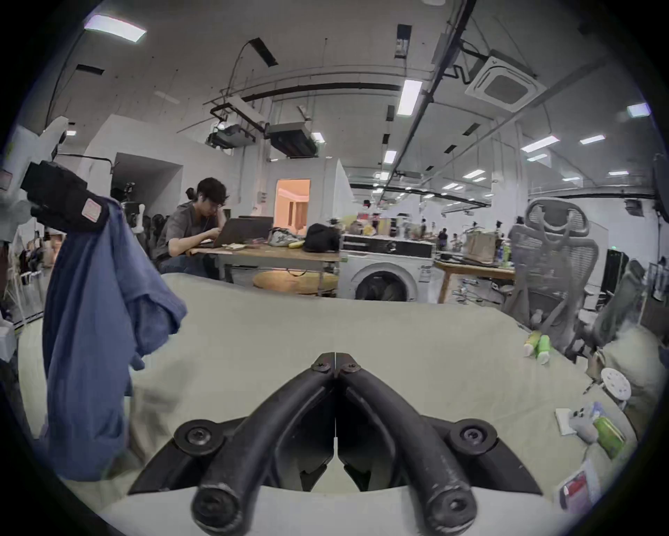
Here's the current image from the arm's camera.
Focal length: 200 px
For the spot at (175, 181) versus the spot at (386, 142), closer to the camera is the spot at (175, 181).
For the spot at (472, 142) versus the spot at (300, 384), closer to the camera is the spot at (300, 384).
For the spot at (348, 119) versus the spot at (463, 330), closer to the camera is the spot at (463, 330).
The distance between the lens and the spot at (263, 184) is 18.7 feet.
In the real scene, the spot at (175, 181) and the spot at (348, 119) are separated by 18.7 feet, point to point.
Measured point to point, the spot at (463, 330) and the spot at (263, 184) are 21.3 feet apart.
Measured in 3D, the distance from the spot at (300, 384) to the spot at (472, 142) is 27.4 feet.
